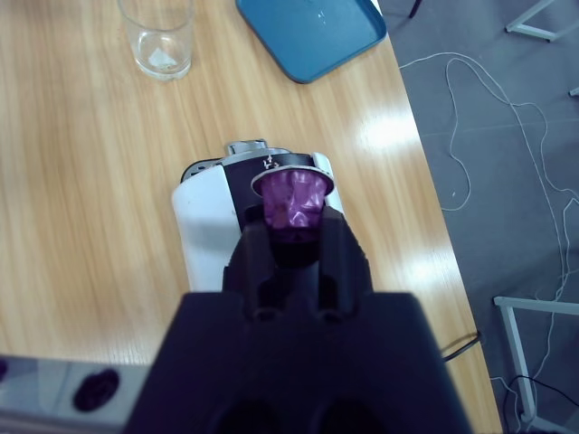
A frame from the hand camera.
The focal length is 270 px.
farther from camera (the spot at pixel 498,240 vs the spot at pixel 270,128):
spot at pixel 498,240
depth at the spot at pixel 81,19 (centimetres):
31
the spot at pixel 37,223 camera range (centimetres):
27
